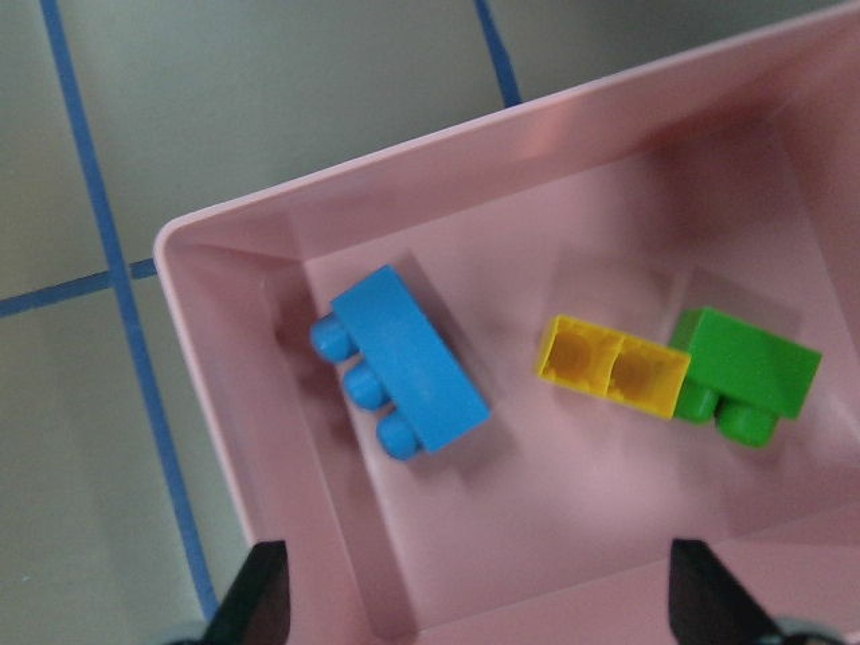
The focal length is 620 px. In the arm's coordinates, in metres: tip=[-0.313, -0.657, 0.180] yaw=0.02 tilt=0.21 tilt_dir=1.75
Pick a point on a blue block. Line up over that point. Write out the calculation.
Blue block: pixel (407, 368)
Going straight down, the gripper lands at: (471, 460)
Error right in the image ~ -0.031 m
Error up in the image ~ 0.051 m
Image right, in the arm's axes = (cos(yaw), sin(yaw)) = (cos(0.02), sin(0.02)) = (1.000, 0.020)
Image up, in the arm's axes = (-sin(yaw), cos(yaw)) = (-0.020, 1.000)
Move = error right * image right + error up * image up = -0.031 * (1.000, 0.020) + 0.051 * (-0.020, 1.000) = (-0.032, 0.050) m
Target = tip + move = (-0.313, -0.657) + (-0.032, 0.050) = (-0.345, -0.607) m
Length of the move = sqrt((-0.032)**2 + 0.050**2) = 0.059 m
Lined up already (within 0.02 m)? 0.059 >= 0.02, so no
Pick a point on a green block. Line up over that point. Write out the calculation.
Green block: pixel (750, 376)
Going straight down, the gripper lands at: (471, 460)
Error right in the image ~ 0.139 m
Error up in the image ~ 0.043 m
Image right, in the arm's axes = (cos(yaw), sin(yaw)) = (cos(0.02), sin(0.02)) = (1.000, 0.020)
Image up, in the arm's axes = (-sin(yaw), cos(yaw)) = (-0.020, 1.000)
Move = error right * image right + error up * image up = 0.139 * (1.000, 0.020) + 0.043 * (-0.020, 1.000) = (0.138, 0.046) m
Target = tip + move = (-0.313, -0.657) + (0.138, 0.046) = (-0.175, -0.611) m
Length of the move = sqrt(0.138**2 + 0.046**2) = 0.145 m
Lined up already (within 0.02 m)? 0.145 >= 0.02, so no
